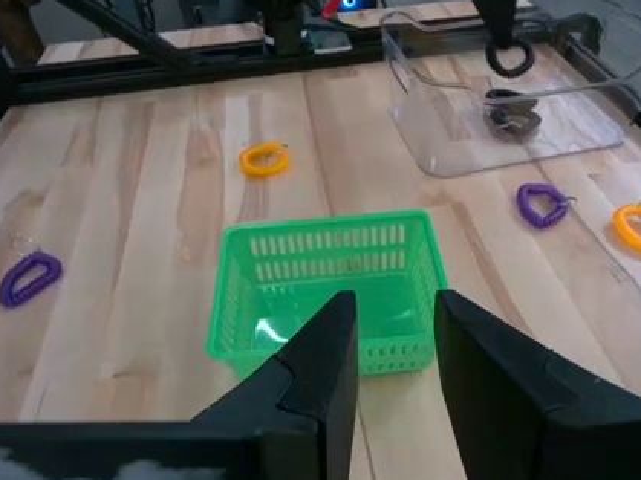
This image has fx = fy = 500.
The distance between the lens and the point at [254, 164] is 20.7 in.
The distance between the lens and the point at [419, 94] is 17.5 in.
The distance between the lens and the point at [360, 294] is 15.3 in.
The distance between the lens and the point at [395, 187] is 18.9 in.
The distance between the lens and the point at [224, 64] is 25.8 in.
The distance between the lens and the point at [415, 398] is 12.8 in.
